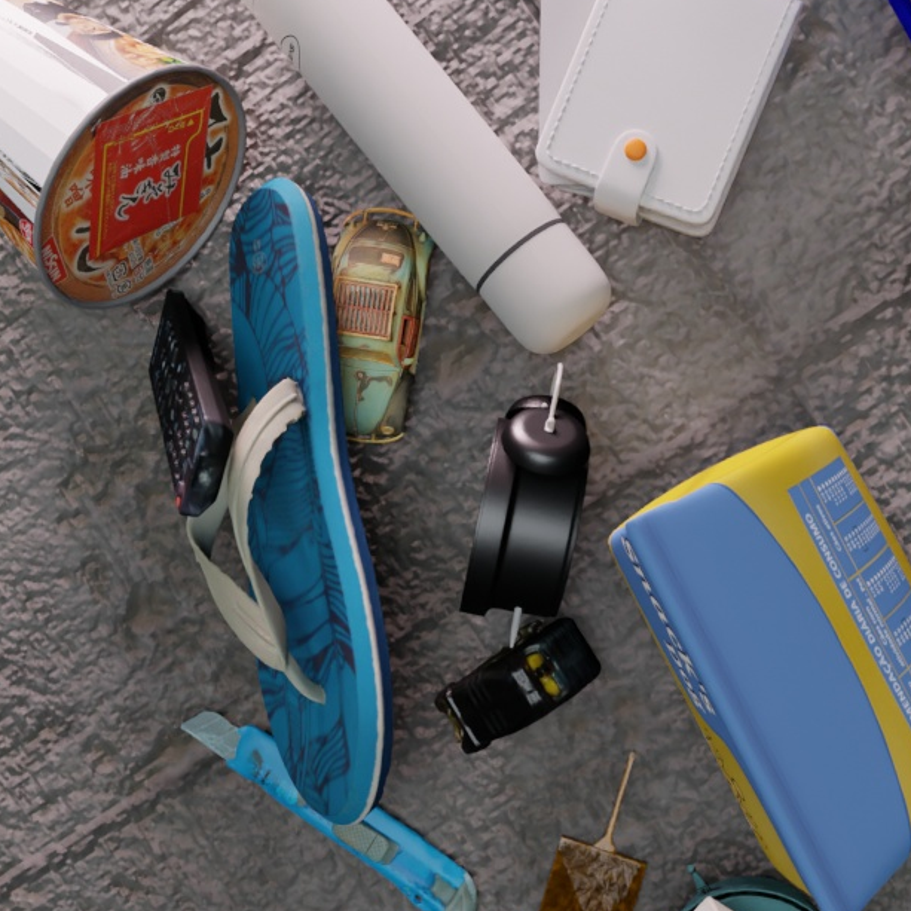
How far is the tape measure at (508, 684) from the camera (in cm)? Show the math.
Opposite edges: (454, 728), (586, 638)
Physical size parallel to the image plane ~ 7.3 cm
Size in the image = sqrt((586 - 454)**2 + (728 - 638)**2) = 160 px
Focal length ~ 1360 px
Depth = focal length * physical size / size in the image = 1360 * 7.3 / 160 = 62.0 cm
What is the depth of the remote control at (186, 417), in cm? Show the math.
Opposite edges: (167, 290), (212, 505)
Physical size parallel to the image plane ~ 9.8 cm
Size in the image = sqrt((212 - 167)**2 + (505 - 290)**2) = 220 px
Depth = focal length * physical size / size in the image = 1360 * 9.8 / 220 = 60.6 cm
